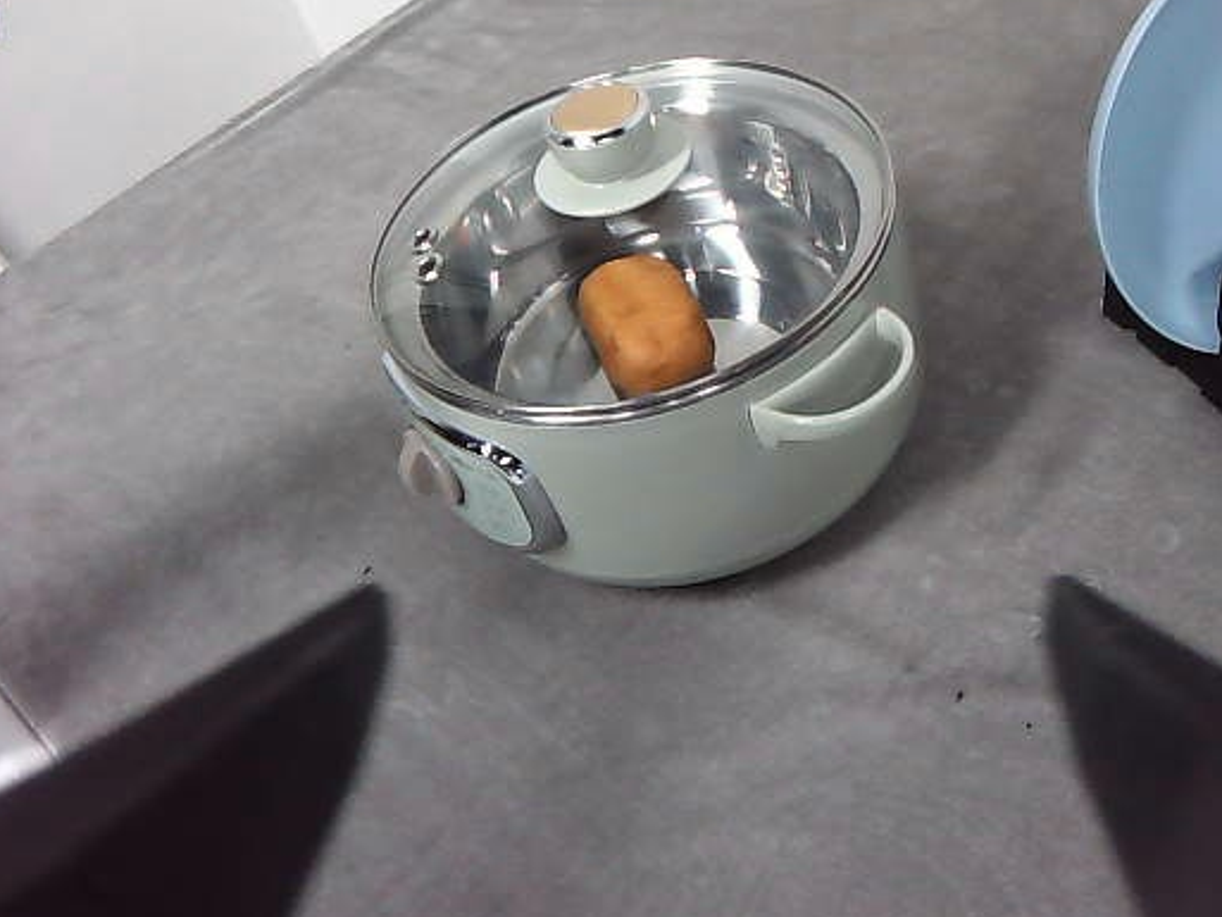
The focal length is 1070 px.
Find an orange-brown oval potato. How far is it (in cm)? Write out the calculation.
Position in the image: (641, 317)
Endpoints: (594, 347), (695, 299)
Span in pixels = √((695 − 594)² + (347 − 299)²) = 112 px
Real span ≈ 5.3 cm
Distance = focal length × real span / span in pixels = 1070 × 5.3 / 112 = 50.6 cm
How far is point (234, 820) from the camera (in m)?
0.091
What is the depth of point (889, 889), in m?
0.391
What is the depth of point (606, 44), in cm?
88.0
